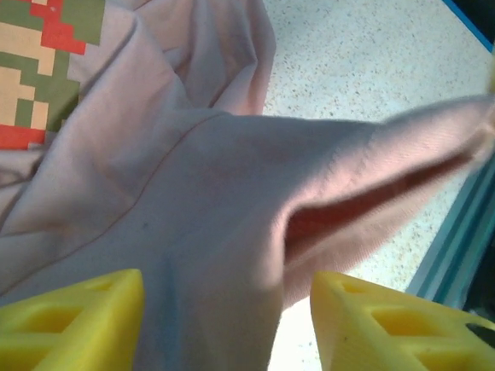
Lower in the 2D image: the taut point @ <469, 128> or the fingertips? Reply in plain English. The fingertips are lower in the 2D image.
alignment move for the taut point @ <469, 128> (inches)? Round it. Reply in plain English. Needs 2 inches right and 2 inches up to point at the taut point @ <469, 128>.
